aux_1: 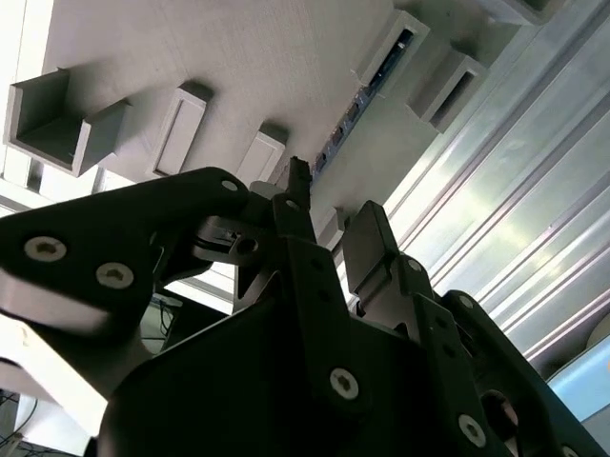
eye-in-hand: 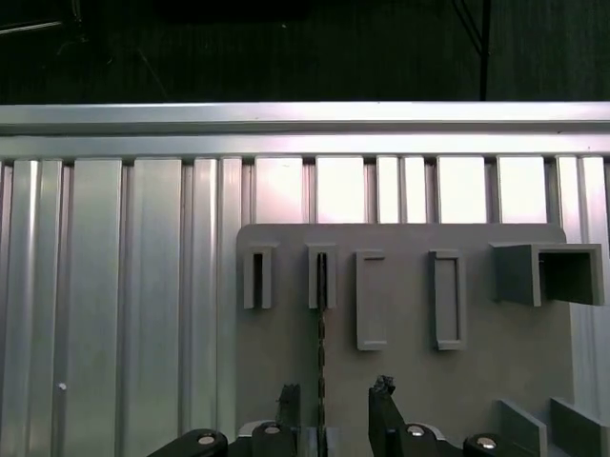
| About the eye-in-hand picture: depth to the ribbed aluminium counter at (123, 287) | 23.9 cm |
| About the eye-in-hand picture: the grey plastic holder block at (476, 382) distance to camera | 23.1 cm |
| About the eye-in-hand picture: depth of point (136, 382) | 23.6 cm |
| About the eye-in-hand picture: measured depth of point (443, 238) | 23.6 cm |
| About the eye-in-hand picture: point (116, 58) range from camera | 105.5 cm |
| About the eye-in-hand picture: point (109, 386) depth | 23.5 cm |
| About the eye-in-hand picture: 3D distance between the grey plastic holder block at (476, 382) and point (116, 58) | 119.4 cm |
